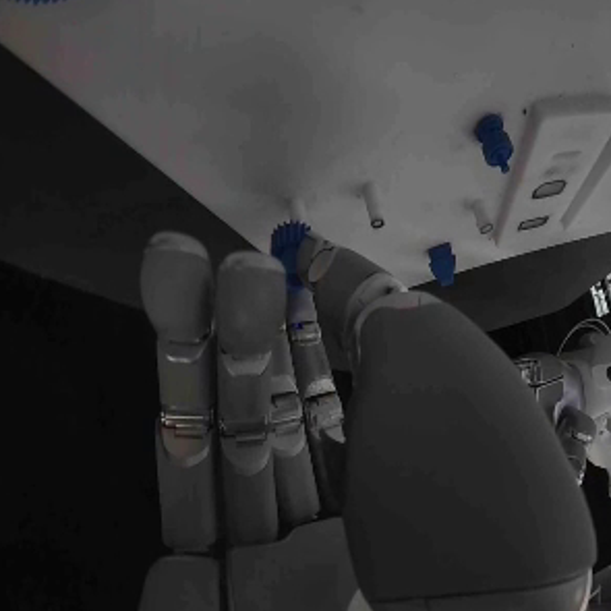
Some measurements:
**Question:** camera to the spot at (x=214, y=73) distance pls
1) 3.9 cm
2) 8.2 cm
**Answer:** 2

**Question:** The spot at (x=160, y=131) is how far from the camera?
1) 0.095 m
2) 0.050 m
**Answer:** 1

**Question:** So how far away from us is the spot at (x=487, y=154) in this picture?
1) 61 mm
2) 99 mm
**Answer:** 2

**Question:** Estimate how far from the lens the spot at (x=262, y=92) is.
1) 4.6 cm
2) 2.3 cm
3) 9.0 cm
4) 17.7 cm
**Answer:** 3

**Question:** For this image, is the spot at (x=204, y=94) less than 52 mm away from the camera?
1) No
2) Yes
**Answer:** 1

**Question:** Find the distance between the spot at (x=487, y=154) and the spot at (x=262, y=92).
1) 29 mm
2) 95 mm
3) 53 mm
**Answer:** 2

